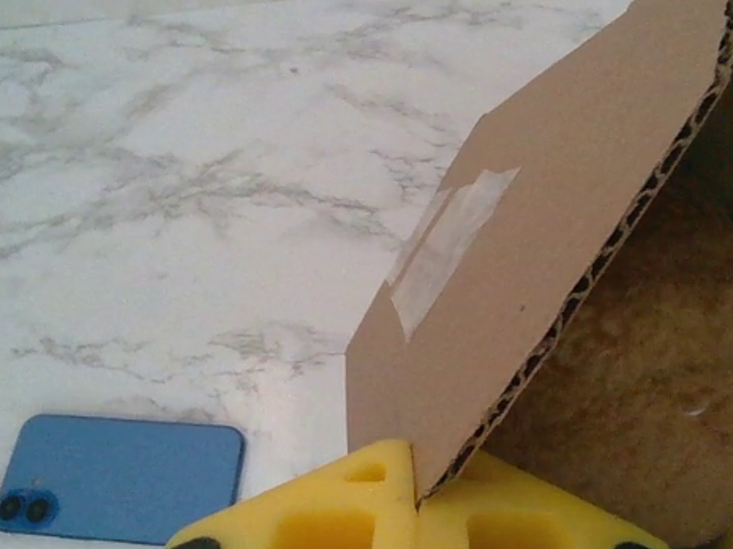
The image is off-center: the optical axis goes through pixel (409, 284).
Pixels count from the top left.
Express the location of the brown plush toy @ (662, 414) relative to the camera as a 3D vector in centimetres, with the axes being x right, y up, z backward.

(6.6, -3.4, -16.2)

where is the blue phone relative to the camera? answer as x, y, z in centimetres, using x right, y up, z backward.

(-19.7, -11.8, -37.4)

